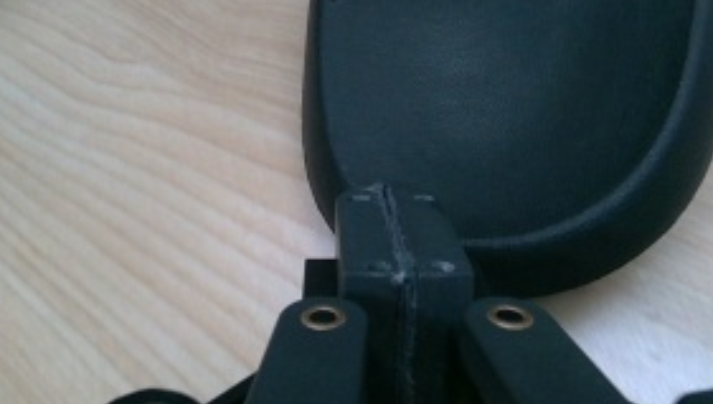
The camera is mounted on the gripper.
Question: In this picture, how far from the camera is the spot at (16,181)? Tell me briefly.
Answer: The distance between the lens and the spot at (16,181) is 0.174 meters.

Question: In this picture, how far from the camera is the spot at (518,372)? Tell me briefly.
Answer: The distance between the lens and the spot at (518,372) is 0.063 meters.

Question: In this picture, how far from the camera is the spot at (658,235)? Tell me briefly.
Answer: The distance between the lens and the spot at (658,235) is 0.090 meters.

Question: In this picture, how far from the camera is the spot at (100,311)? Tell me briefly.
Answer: The distance between the lens and the spot at (100,311) is 0.143 meters.

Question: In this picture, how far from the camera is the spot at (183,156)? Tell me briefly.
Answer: The distance between the lens and the spot at (183,156) is 0.162 meters.

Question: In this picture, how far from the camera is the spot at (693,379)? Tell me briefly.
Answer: The distance between the lens and the spot at (693,379) is 0.106 meters.

